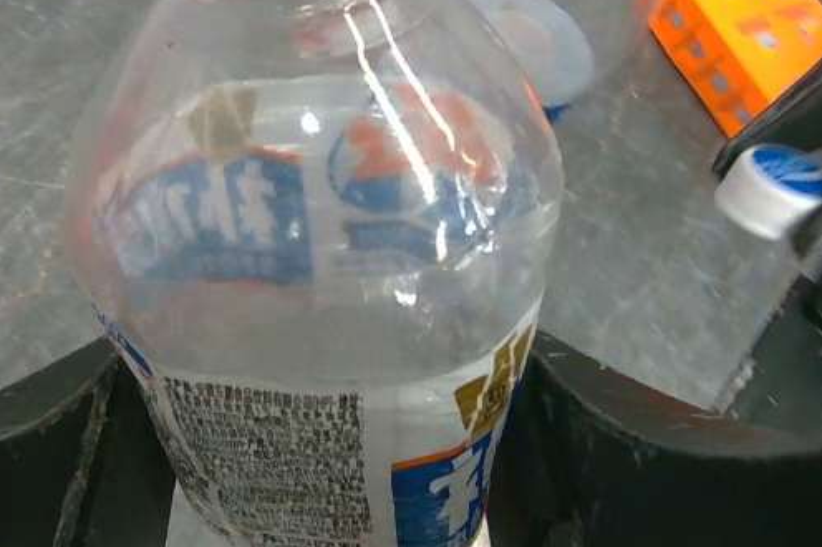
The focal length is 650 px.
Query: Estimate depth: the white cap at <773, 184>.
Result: 0.185 meters
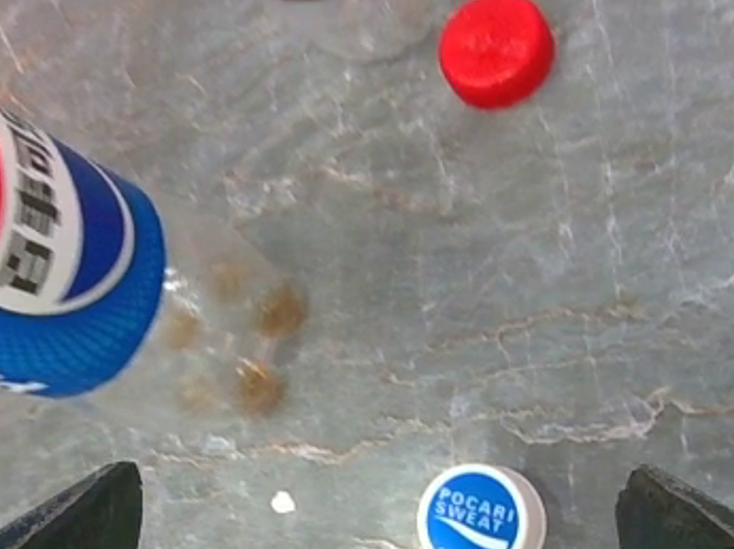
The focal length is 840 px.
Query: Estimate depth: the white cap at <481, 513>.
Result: 0.206 meters
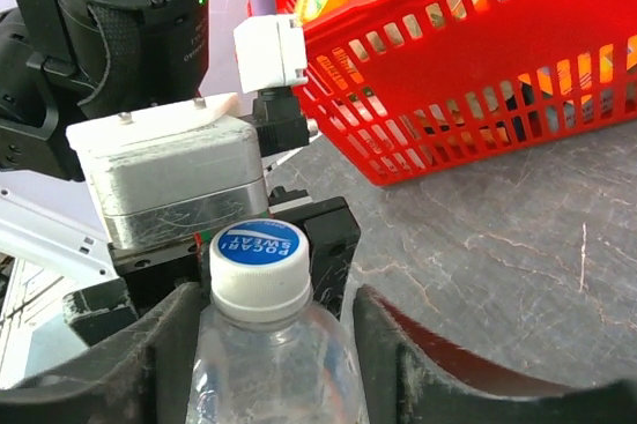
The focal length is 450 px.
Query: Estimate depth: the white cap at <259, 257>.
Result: 0.127 meters
